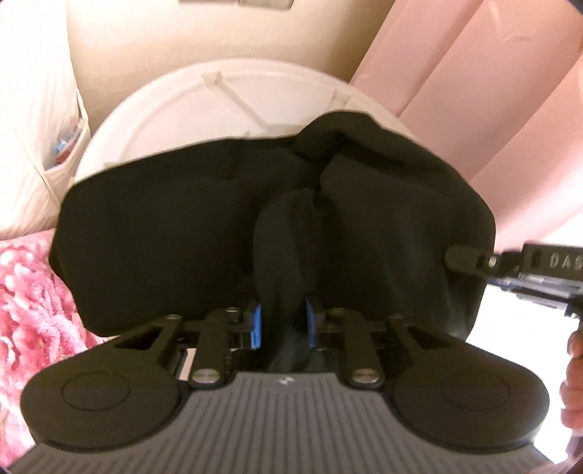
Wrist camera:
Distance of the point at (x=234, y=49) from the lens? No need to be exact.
43 cm.
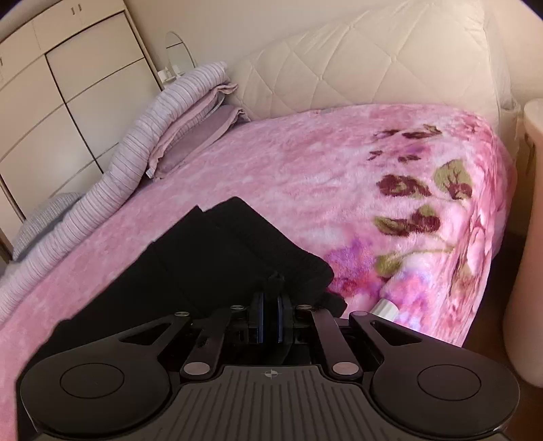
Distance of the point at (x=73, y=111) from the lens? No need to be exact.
149 cm.
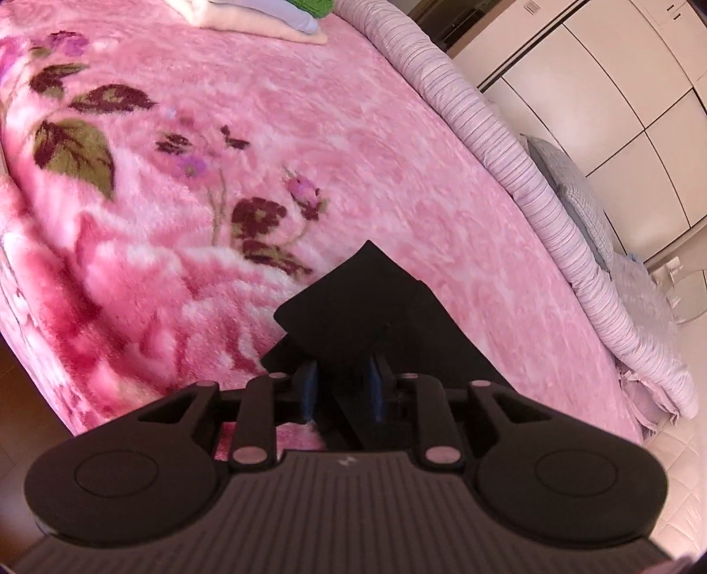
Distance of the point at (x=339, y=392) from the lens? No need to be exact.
16 cm.
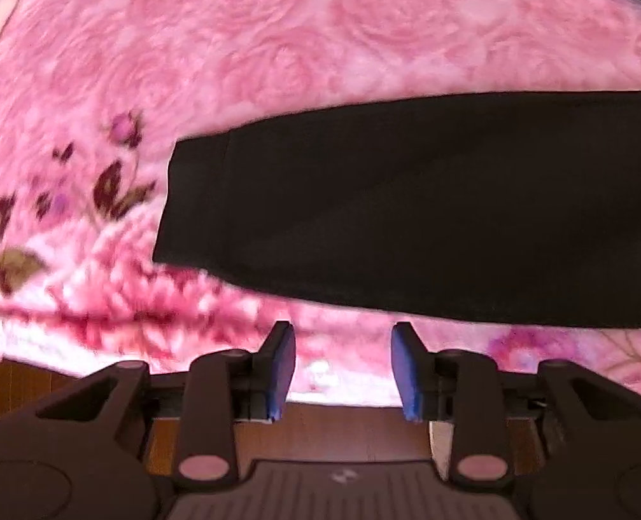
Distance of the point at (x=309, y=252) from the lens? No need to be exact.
34 cm.
